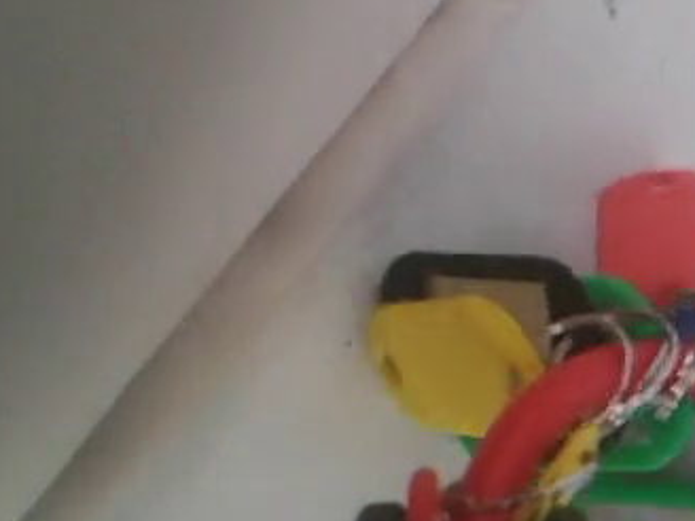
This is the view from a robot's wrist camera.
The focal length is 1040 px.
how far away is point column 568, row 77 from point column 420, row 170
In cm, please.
About 3.4 centimeters apart.
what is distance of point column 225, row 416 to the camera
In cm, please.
About 17.7 centimeters from the camera.
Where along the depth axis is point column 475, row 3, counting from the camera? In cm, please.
17.3 centimeters or so.
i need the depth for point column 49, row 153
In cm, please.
Approximately 12.8 centimeters.
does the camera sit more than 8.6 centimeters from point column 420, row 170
Yes
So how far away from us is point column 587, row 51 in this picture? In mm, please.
Point column 587, row 51 sits about 194 millimeters away.
